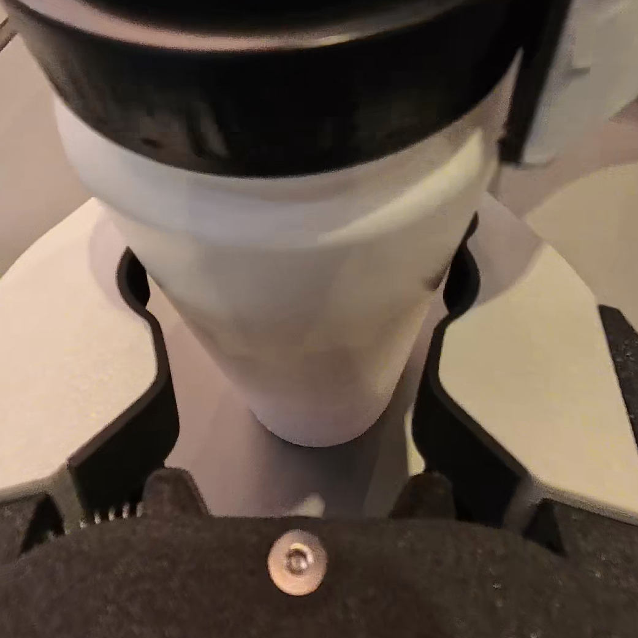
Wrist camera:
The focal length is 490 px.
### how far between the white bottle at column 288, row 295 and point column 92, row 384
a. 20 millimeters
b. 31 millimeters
b.

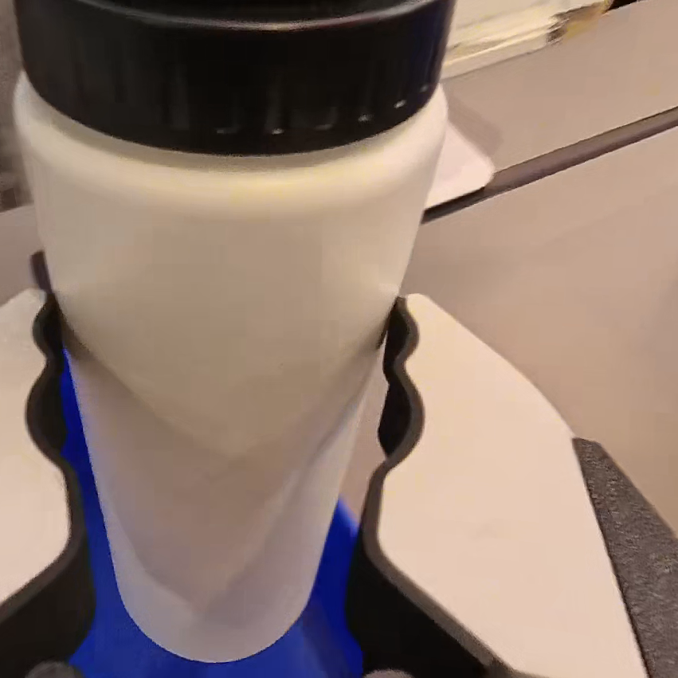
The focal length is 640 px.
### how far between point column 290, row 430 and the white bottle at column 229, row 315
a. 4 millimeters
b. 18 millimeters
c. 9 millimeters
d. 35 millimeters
d.

